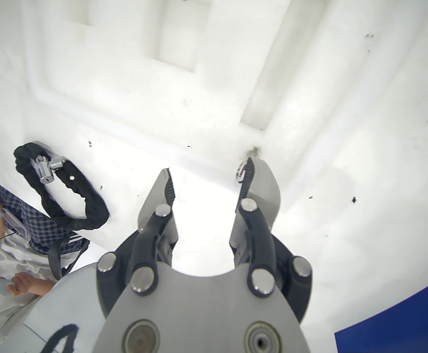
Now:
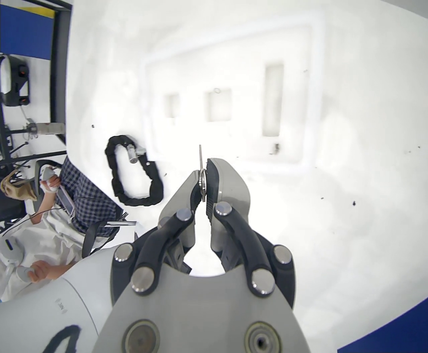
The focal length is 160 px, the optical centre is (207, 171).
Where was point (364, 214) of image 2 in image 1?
[368, 212]
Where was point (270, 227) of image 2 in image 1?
hidden
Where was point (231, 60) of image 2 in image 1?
out of view
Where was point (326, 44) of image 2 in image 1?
out of view
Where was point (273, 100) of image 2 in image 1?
[219, 53]
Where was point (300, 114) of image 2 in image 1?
[271, 74]
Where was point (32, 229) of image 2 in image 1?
out of view
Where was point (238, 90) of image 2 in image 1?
[154, 43]
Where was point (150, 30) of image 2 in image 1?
out of view
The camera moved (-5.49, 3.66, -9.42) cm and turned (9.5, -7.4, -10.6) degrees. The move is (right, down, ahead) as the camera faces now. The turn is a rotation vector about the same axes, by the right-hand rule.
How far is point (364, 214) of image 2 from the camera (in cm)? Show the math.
Match in image 1: (368, 212)
Lens distortion: too large to triangulate
Depth ≈ 21.6 cm
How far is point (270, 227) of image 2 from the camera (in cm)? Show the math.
Match in image 1: hidden, so can't triangulate
Depth ≈ 29.5 cm
